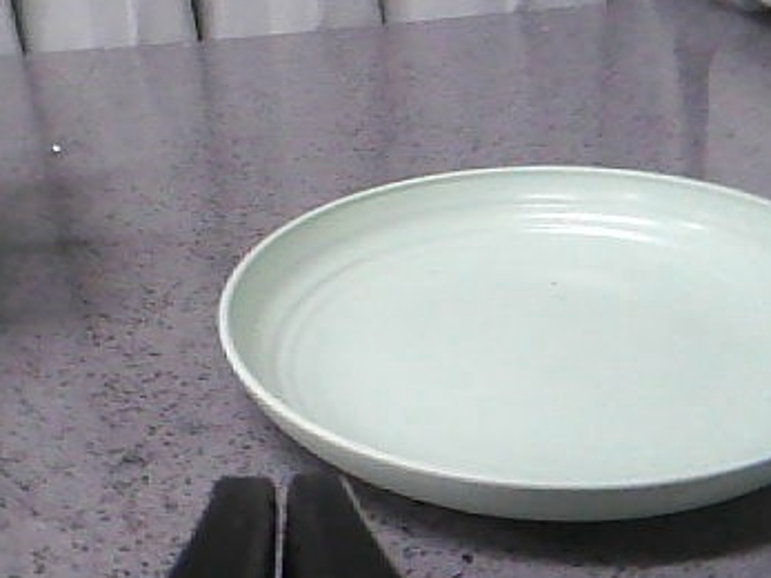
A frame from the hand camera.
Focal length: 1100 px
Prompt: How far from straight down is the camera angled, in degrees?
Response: 62°

